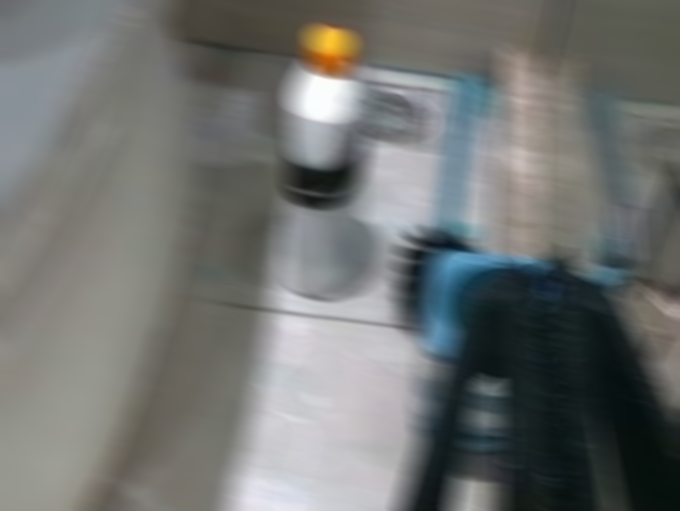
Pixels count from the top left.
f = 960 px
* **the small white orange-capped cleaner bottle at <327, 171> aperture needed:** 0.064 m.
